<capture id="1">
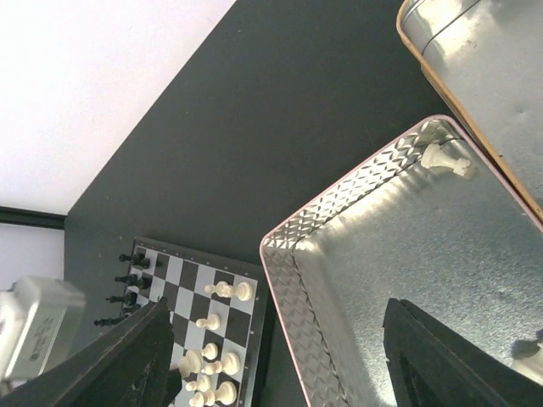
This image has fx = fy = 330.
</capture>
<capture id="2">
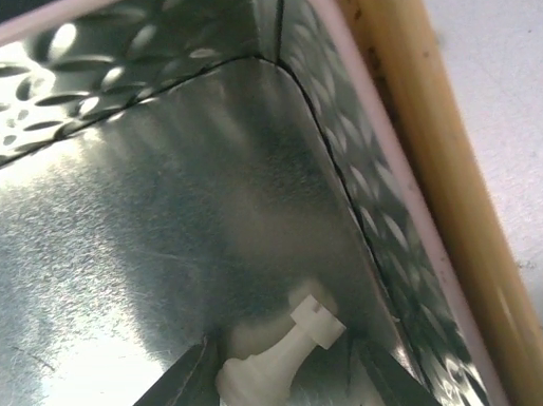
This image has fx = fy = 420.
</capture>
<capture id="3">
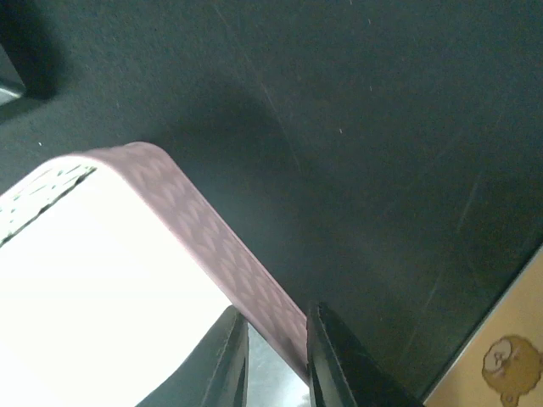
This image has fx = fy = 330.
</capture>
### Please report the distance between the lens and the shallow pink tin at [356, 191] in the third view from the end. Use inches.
10.3 inches.

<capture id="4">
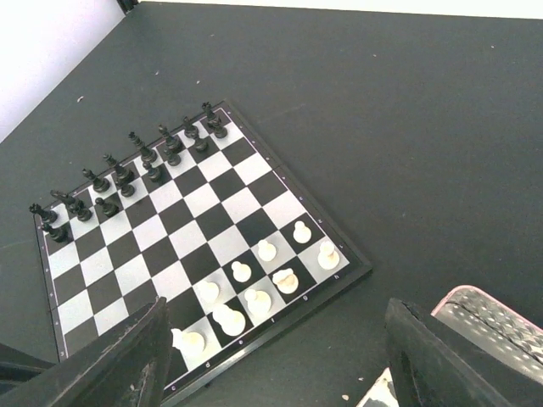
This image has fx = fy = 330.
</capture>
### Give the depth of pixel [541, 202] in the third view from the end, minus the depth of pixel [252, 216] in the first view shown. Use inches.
-10.3 inches.

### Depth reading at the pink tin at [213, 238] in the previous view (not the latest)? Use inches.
4.1 inches.

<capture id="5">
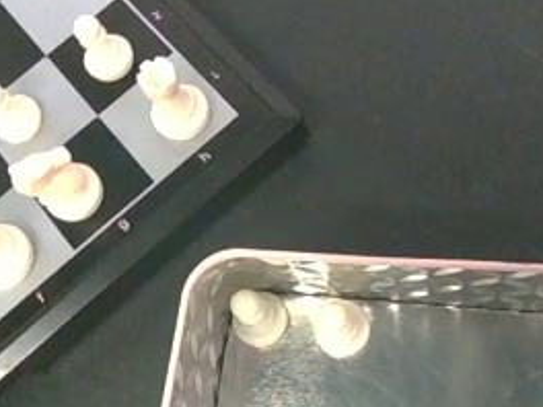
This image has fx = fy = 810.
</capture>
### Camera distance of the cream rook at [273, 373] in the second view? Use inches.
3.6 inches.

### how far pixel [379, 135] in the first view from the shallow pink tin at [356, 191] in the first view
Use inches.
2.2 inches.

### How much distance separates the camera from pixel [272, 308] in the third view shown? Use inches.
4.2 inches.

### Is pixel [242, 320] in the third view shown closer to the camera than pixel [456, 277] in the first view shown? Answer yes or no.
Yes.

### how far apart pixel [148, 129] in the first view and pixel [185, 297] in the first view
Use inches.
12.9 inches.

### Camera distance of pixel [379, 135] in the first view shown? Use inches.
10.9 inches.

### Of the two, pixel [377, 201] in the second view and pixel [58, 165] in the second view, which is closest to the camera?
Pixel [377, 201] in the second view.

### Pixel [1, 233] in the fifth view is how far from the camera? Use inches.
9.3 inches.

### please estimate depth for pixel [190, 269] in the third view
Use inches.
5.0 inches.

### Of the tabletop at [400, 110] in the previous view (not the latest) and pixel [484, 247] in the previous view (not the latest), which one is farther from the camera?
The tabletop at [400, 110] in the previous view (not the latest).

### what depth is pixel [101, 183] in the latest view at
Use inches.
9.7 inches.

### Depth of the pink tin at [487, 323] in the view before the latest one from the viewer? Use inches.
9.7 inches.

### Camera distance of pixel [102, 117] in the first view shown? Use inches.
24.5 inches.

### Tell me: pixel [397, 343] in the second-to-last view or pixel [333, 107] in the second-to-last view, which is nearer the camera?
Pixel [397, 343] in the second-to-last view.

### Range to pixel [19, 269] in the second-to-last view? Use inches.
14.8 inches.

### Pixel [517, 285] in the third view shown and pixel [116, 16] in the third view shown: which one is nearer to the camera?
Pixel [116, 16] in the third view shown.

